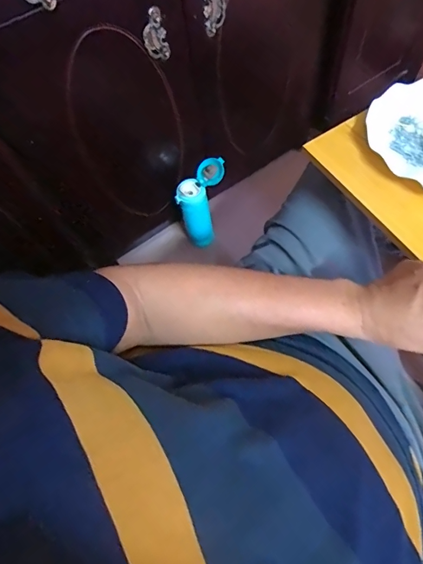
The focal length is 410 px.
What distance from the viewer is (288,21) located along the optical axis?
2.513 feet

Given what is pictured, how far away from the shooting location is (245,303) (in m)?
0.394

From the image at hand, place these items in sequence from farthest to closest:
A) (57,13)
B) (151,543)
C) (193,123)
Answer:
1. (193,123)
2. (57,13)
3. (151,543)

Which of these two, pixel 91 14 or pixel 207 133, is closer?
pixel 91 14

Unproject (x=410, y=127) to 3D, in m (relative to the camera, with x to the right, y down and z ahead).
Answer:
(0.268, -0.208, 0.517)

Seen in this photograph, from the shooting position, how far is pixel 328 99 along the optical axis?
3.207ft

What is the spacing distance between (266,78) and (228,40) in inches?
6.74

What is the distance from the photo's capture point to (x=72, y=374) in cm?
24.0

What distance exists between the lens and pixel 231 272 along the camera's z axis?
1.336ft

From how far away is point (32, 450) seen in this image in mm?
202

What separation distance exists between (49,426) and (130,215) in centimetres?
83.5

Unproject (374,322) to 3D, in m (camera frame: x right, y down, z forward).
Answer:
(0.151, 0.035, 0.382)

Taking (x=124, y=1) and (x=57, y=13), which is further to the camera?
(x=124, y=1)

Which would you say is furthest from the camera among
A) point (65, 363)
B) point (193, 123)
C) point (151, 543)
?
point (193, 123)

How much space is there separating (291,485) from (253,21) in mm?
763

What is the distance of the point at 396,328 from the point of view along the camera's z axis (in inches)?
14.81

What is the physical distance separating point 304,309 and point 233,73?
24.32 inches

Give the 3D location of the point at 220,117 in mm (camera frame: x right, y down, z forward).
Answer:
(22, -376, 889)

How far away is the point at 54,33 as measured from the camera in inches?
21.20

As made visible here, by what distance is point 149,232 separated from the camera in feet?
3.378

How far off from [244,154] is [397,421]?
0.763 meters

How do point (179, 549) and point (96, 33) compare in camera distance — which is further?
point (96, 33)

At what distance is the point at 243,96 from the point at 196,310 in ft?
2.171
